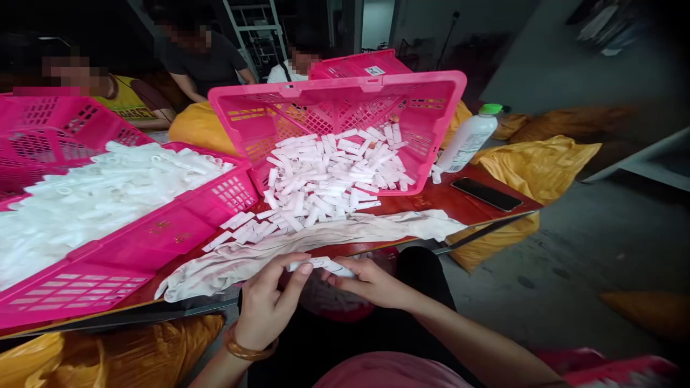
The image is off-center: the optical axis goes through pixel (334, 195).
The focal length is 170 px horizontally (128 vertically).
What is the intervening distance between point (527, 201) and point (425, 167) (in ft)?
1.050

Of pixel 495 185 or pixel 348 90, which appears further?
pixel 495 185

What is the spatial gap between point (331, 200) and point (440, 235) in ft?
0.931

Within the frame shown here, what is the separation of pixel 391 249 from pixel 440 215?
324 mm

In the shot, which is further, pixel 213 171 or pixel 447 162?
pixel 447 162

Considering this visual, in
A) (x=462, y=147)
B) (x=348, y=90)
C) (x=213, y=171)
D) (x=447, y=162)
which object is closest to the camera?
(x=213, y=171)

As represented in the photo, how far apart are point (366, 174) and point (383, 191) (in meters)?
0.087

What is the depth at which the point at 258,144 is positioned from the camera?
1.547ft

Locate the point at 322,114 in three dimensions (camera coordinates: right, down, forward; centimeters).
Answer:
(-3.4, -31.4, 49.3)

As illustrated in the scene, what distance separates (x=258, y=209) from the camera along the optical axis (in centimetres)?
51.4

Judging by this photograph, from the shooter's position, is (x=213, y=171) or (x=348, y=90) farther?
(x=348, y=90)

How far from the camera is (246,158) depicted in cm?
42.4

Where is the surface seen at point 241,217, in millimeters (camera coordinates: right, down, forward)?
(-257, 80, 467)

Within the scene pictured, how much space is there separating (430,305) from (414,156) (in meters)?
0.422

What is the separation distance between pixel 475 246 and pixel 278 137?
1129mm

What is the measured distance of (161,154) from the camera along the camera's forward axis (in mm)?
382

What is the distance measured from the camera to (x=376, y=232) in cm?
39.9

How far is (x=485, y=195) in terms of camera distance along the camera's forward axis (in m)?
0.852

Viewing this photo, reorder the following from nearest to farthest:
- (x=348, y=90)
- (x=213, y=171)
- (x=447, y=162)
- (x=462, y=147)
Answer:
(x=213, y=171) → (x=348, y=90) → (x=462, y=147) → (x=447, y=162)

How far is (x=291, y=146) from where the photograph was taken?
1.795 ft

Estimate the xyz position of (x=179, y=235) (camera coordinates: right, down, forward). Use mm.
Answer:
(-371, 128, 405)

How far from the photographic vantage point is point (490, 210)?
455 millimetres

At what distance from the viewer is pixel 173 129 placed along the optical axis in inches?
25.38
